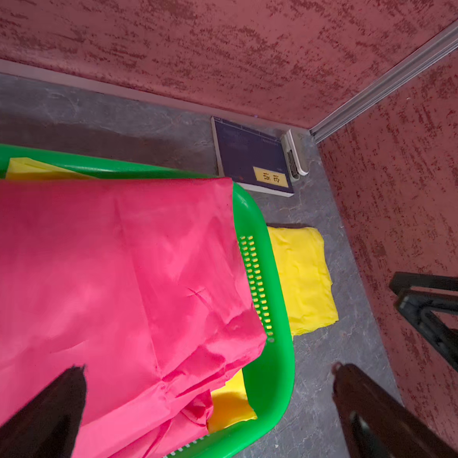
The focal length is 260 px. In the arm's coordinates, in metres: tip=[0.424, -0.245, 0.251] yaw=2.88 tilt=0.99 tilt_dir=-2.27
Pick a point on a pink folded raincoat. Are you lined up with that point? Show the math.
Pink folded raincoat: at (67, 274)
Where the gripper would land if lowered straight down: (117, 361)
Offset right in the image ≈ -0.045 m
Offset up in the image ≈ 0.055 m
Image right, in the arm's axes = (cos(yaw), sin(yaw)) = (cos(2.88), sin(2.88)) = (-0.966, 0.259)
Image up, in the arm's axes = (-sin(yaw), cos(yaw)) = (-0.259, -0.966)
Move = offset right × image right + offset up × image up = -0.045 × (-0.966, 0.259) + 0.055 × (-0.259, -0.966) = (0.029, -0.065) m
New position = tip + move = (0.424, -0.245) + (0.029, -0.065) = (0.453, -0.310) m
Length of the move = √(0.029² + (-0.065)²) = 0.071 m
Lined up (within 0.02 m)? 0.071 ≥ 0.02, so no
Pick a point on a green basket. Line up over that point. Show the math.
Green basket: at (275, 382)
Where the gripper would land if lowered straight down: (117, 361)
Offset right in the image ≈ 0.189 m
Offset up in the image ≈ -0.027 m
Image right, in the arm's axes = (cos(yaw), sin(yaw)) = (cos(2.88), sin(2.88)) = (-0.966, 0.259)
Image up, in the arm's axes = (-sin(yaw), cos(yaw)) = (-0.259, -0.966)
Move = offset right × image right + offset up × image up = 0.189 × (-0.966, 0.259) + (-0.027) × (-0.259, -0.966) = (-0.176, 0.075) m
New position = tip + move = (0.424, -0.245) + (-0.176, 0.075) = (0.248, -0.170) m
Length of the move = √((-0.176)² + 0.075²) = 0.191 m
Lined up to begin with (within 0.02 m)? 0.191 ≥ 0.02, so no
